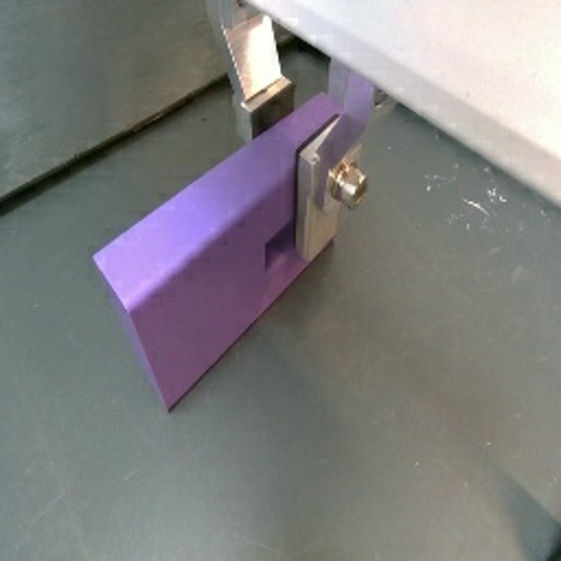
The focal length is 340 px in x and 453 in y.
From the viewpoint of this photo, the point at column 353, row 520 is 11.0 centimetres away.
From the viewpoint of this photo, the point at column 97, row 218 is 18.5 centimetres away.
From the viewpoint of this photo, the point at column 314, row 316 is 15.1 centimetres away.
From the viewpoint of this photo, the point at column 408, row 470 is 11.8 centimetres away.
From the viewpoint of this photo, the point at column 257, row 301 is 15.1 centimetres away.
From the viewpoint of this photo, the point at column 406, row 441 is 12.3 centimetres away.
